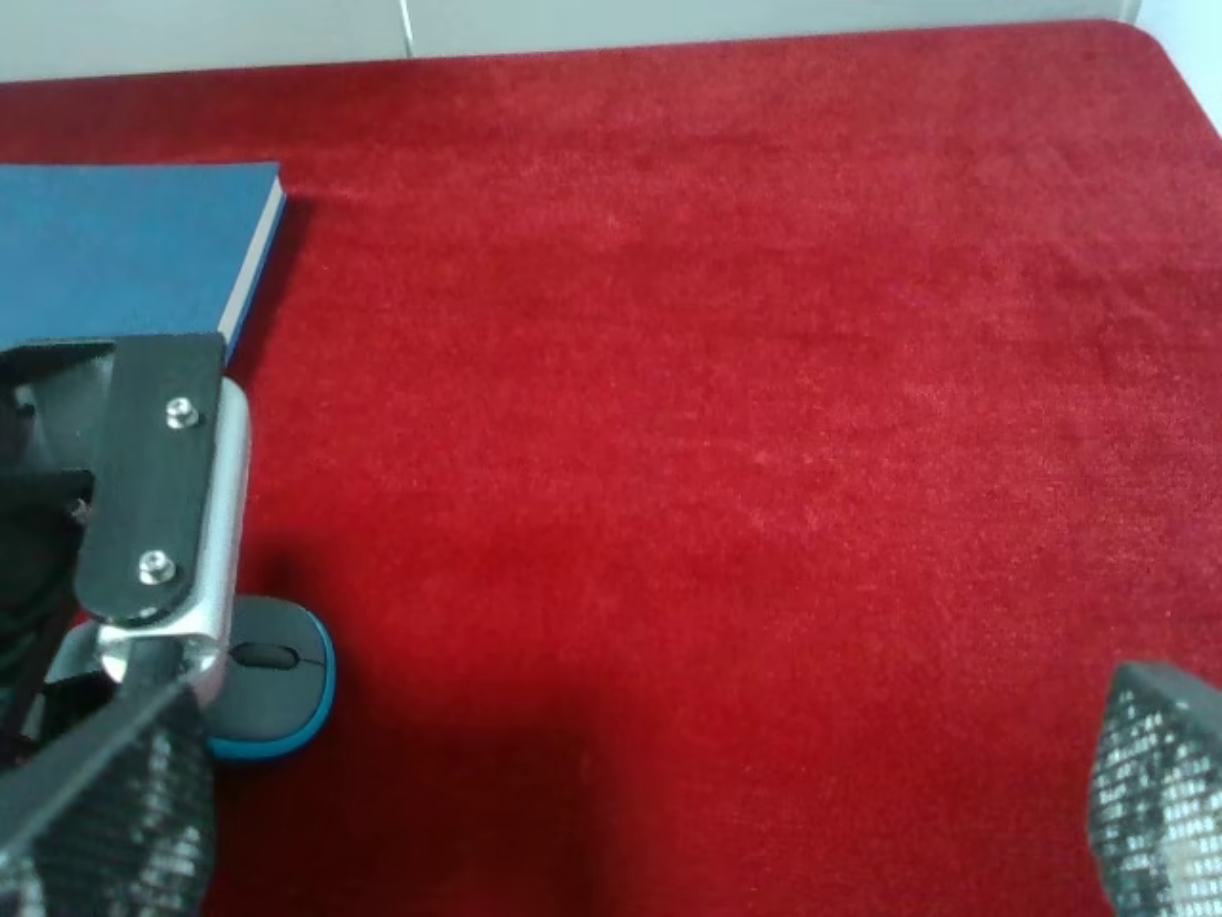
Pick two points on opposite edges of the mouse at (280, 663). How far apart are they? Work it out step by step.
Real span: about 5.0 cm
Edges: (257, 759), (295, 605)
Span in pixels = sqrt((295 - 257)^2 + (759 - 605)^2) = 159 px
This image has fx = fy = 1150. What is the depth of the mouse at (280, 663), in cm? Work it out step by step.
Depth = focal length * real span / span in pixels = 1150 * 5.0 / 159 = 36.2 cm
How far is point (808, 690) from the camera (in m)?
0.381
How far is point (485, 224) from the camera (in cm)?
54.8
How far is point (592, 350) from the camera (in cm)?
48.9
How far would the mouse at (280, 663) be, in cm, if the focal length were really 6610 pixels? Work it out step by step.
Depth = focal length * real span / span in pixels = 6610 * 5.0 / 159 = 207.9 cm
